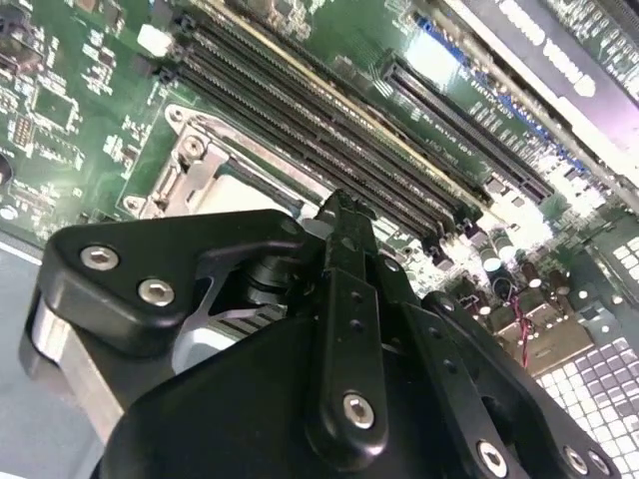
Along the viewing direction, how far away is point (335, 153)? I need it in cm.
About 16.9 centimeters.
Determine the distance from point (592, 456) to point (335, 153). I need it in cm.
About 13.0 centimeters.
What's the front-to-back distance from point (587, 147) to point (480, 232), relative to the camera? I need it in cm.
About 7.6 centimeters.
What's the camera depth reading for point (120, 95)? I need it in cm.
About 16.3 centimeters.
